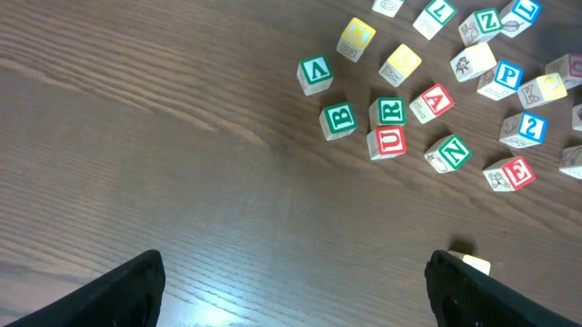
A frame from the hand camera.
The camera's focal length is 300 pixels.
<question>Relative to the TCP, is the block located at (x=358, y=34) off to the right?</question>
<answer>Yes</answer>
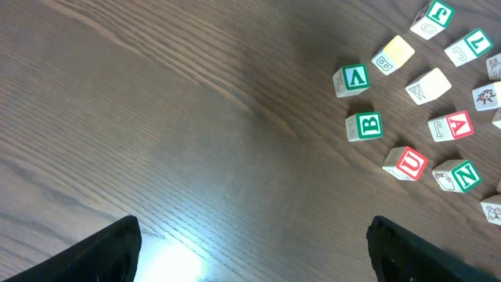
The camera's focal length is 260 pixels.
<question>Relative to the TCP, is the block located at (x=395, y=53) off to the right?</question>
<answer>Yes</answer>
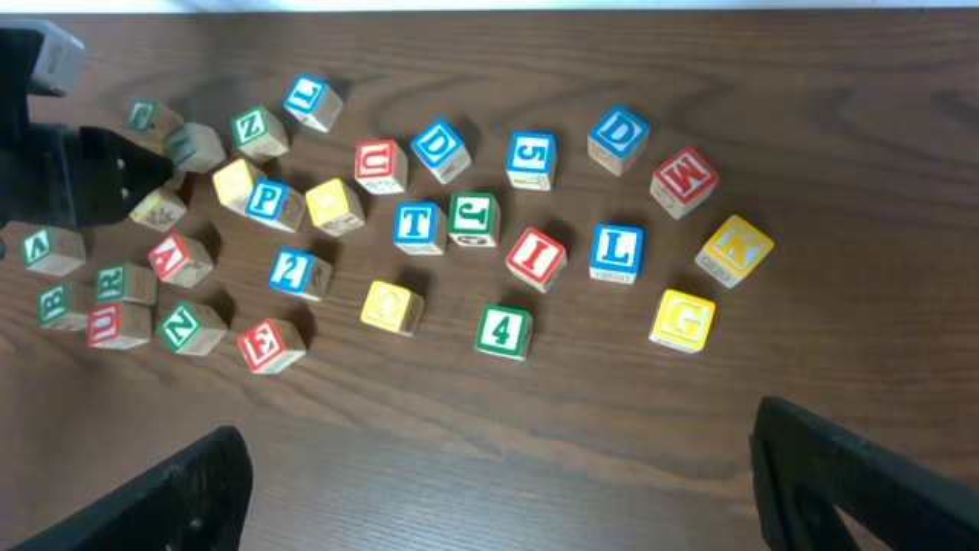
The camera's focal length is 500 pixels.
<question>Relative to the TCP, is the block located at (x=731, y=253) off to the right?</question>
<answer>Yes</answer>
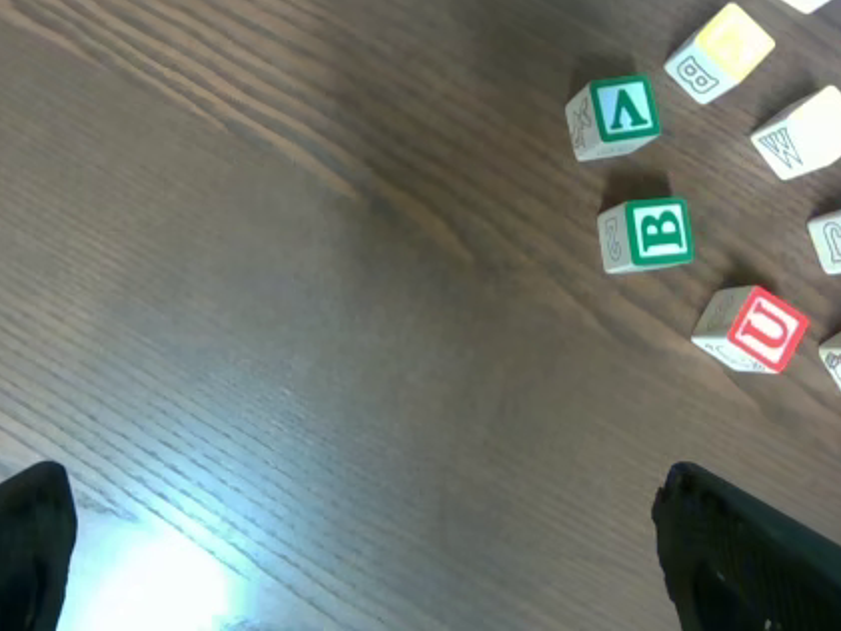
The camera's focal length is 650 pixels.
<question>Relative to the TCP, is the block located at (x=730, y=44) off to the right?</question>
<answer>Yes</answer>
